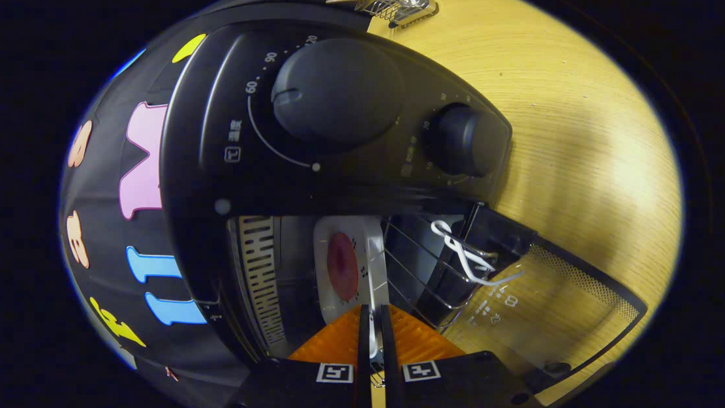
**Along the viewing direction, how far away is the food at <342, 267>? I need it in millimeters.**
192 mm

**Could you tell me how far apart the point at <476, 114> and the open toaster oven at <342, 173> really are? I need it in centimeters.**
6.1 cm

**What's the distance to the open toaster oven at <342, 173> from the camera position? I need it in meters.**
0.070 m

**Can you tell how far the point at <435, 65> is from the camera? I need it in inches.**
2.7 in

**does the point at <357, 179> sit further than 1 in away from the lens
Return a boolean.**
true

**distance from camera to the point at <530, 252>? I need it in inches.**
4.5 in

